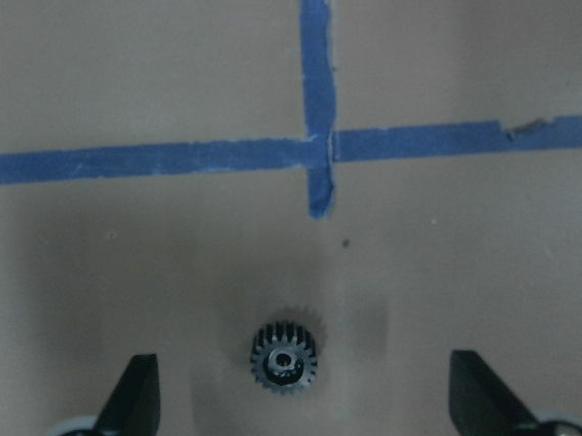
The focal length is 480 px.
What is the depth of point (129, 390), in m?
0.121
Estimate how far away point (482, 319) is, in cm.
17.9
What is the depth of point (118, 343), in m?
0.179
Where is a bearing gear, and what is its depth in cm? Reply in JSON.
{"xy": [283, 359], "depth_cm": 17.8}
